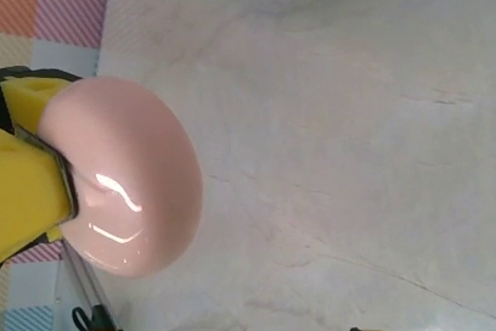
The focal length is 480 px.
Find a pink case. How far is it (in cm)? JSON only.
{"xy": [130, 180], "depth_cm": 10.1}
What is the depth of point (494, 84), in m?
0.184
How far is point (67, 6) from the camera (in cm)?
63.9
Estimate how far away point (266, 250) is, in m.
0.304
